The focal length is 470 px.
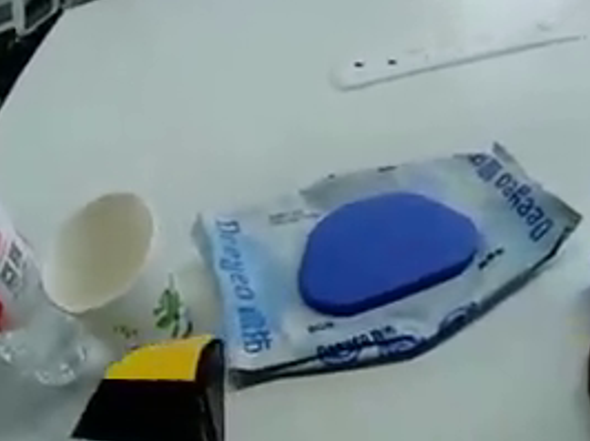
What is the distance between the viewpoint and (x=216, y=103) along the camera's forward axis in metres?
0.45

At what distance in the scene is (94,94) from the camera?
0.52m

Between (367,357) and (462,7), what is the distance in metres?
0.48

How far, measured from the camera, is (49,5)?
2071mm

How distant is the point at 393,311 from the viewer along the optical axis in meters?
0.25

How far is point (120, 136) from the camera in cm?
43.8

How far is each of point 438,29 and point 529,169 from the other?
0.834 feet

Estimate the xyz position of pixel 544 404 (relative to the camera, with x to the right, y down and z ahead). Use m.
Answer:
(0.115, 0.097, 0.197)

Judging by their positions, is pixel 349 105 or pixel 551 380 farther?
pixel 349 105

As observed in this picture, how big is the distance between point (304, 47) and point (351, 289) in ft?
1.10

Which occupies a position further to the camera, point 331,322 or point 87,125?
point 87,125

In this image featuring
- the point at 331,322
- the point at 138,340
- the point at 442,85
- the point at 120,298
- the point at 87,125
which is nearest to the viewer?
the point at 120,298

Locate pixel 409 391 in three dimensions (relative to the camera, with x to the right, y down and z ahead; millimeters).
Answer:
(53, 88, 222)

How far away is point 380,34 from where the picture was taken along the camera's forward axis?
1.634ft

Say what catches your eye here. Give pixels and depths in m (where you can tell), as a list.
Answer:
- clear pouch (382, 258)
- paper cup (107, 260): 0.243 m
- worktop (393, 21): 0.520 m

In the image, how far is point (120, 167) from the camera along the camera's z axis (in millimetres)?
402

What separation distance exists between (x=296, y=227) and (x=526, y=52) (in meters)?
0.32

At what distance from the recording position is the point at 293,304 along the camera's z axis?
26.6 centimetres
